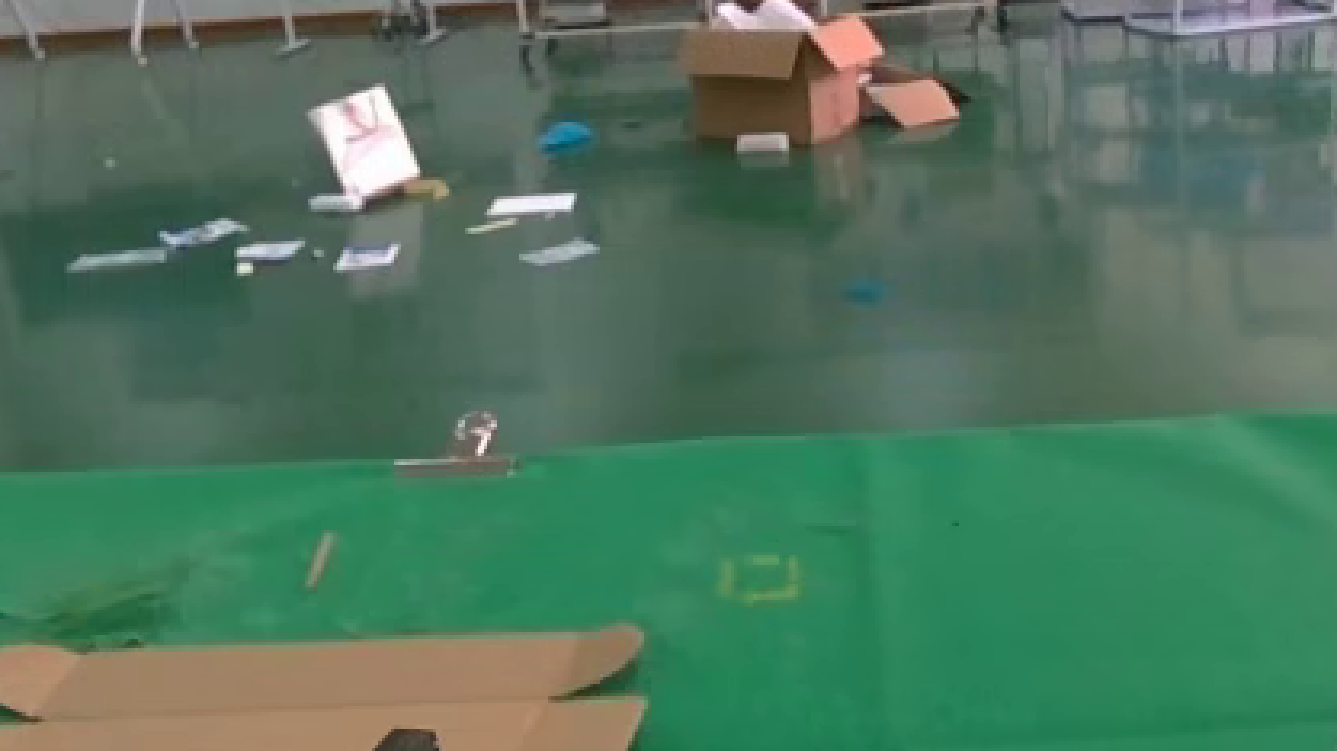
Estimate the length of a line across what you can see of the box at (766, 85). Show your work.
Actual size ≈ 57.3 cm
Endpoints: (692, 89), (858, 81)
Apparent size = √((858 - 692)² + (89 - 81)²) = 166 px
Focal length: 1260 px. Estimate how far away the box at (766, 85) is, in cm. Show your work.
Distance from the camera = focal length × actual size / apparent size = 1260 × 57.3 / 166 = 434.9 cm
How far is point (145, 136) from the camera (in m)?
5.144
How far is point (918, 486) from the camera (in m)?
0.708
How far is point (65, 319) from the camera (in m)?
3.273
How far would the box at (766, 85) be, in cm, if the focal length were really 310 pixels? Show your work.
Distance from the camera = focal length × actual size / apparent size = 310 × 57.3 / 166 = 107.0 cm
